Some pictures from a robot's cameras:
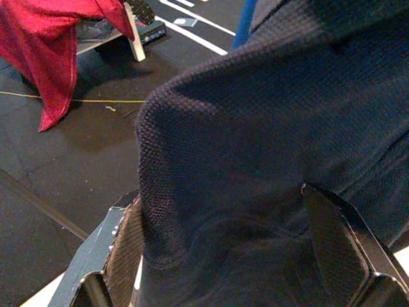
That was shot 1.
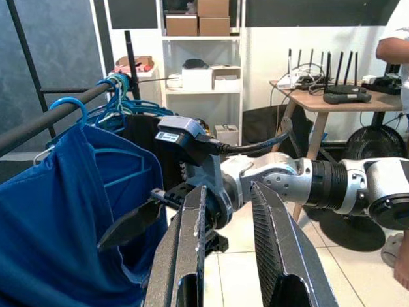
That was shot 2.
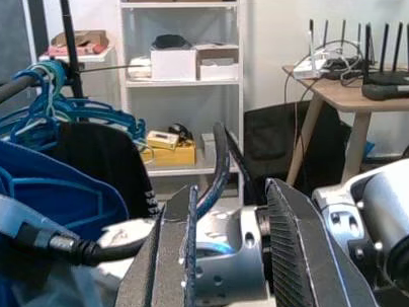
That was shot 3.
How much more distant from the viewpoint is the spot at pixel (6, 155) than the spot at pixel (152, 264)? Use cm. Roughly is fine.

37 cm

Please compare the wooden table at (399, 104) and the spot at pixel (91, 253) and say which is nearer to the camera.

the spot at pixel (91, 253)

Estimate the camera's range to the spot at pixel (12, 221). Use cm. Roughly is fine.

20 cm

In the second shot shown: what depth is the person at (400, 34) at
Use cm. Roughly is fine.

98 cm

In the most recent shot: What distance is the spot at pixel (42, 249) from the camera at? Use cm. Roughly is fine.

20 cm

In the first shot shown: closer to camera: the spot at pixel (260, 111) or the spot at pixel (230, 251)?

the spot at pixel (260, 111)

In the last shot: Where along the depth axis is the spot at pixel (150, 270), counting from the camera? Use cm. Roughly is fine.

8 cm

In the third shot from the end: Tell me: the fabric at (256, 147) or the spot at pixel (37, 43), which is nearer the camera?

the fabric at (256, 147)

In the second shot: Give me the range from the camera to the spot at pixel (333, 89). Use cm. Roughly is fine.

124 cm

